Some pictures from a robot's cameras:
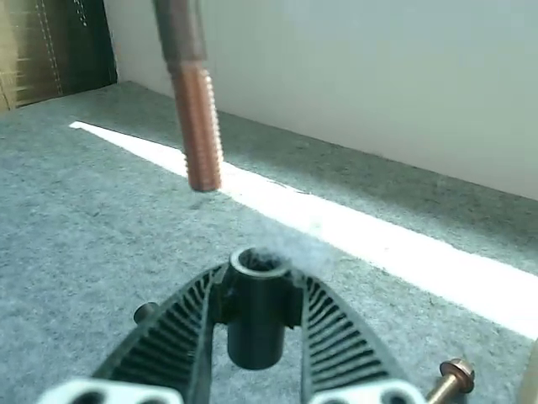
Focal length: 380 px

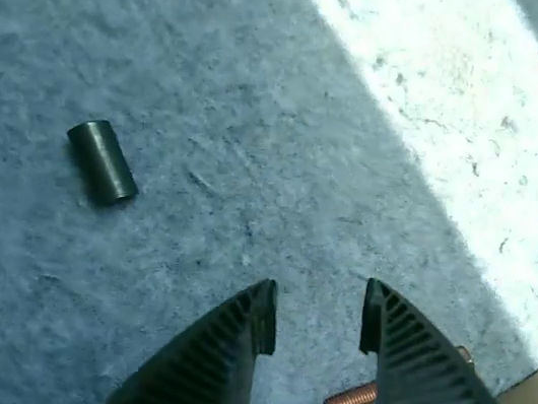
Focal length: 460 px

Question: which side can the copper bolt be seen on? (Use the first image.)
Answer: right

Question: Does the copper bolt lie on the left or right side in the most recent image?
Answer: right

